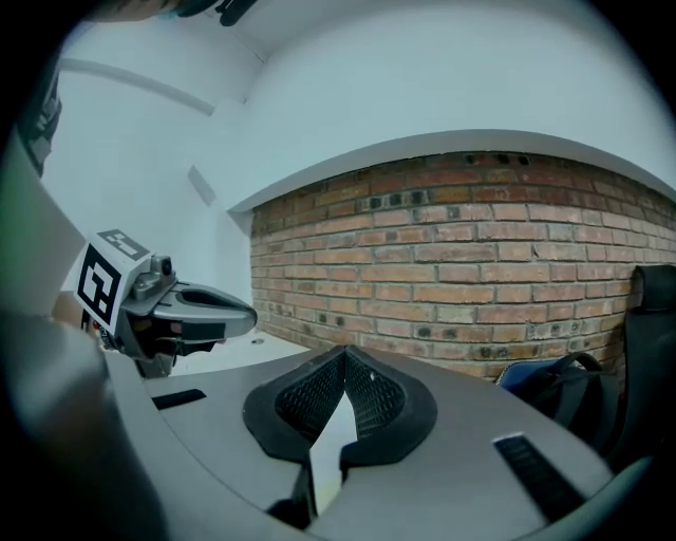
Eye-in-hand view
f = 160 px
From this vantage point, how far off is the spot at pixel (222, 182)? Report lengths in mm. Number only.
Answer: 684
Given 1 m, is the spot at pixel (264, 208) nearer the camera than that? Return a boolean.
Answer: true
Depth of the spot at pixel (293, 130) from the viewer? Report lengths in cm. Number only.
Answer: 48.7
